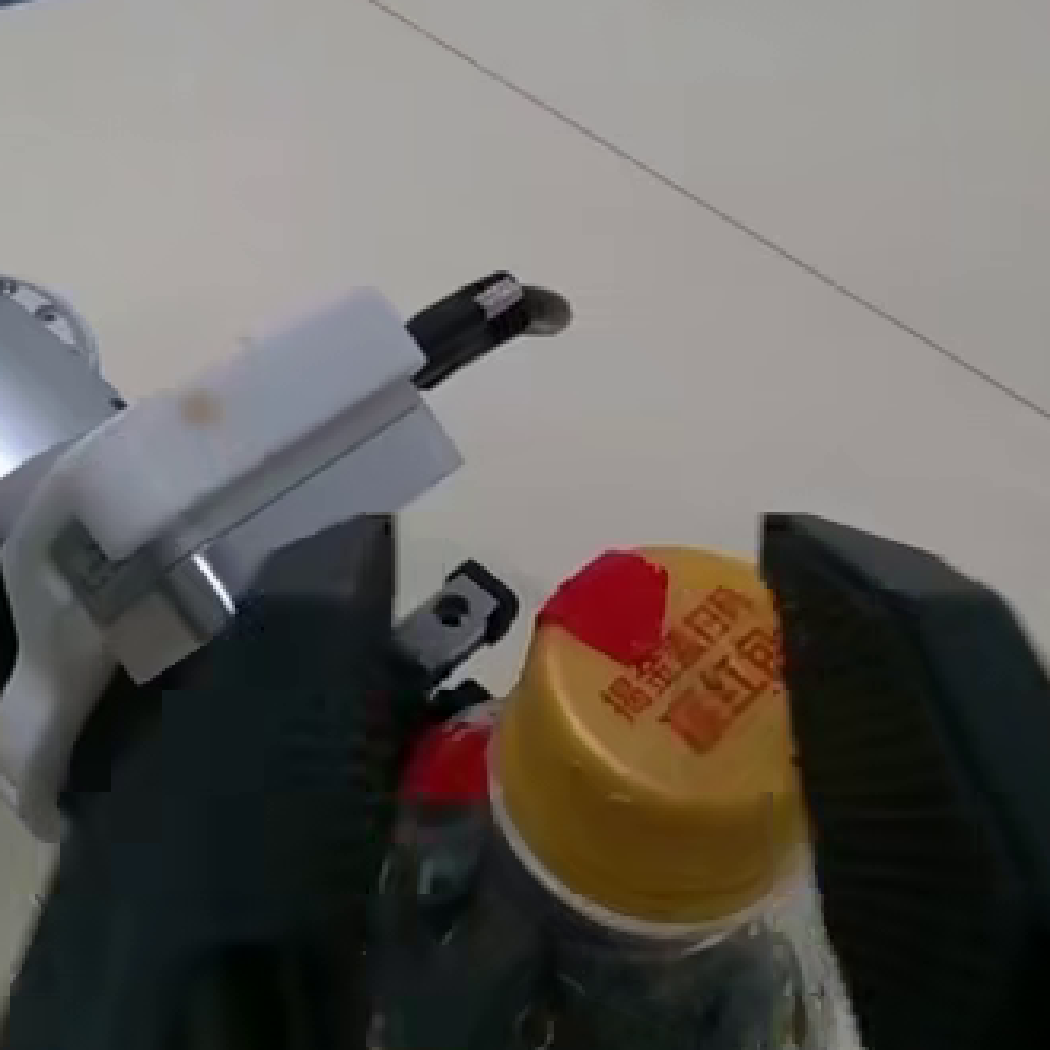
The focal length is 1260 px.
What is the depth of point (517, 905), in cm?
12.8
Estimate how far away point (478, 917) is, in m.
0.13
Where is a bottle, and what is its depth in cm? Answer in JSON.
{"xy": [606, 978], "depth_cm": 12.8}
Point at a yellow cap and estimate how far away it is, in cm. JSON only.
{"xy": [647, 784], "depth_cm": 10.5}
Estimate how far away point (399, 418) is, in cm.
15.4
